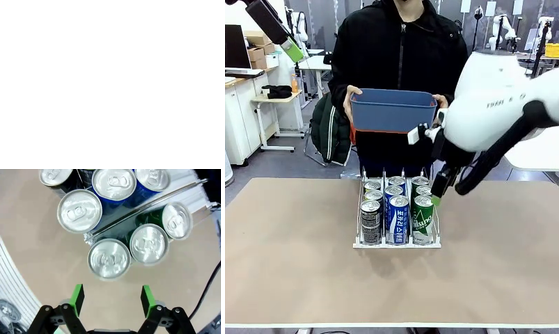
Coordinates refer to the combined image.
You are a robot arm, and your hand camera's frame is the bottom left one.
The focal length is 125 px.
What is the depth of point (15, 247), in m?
0.269
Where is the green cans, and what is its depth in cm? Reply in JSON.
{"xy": [109, 258], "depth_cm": 14.8}
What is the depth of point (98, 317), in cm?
32.8
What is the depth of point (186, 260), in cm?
30.9
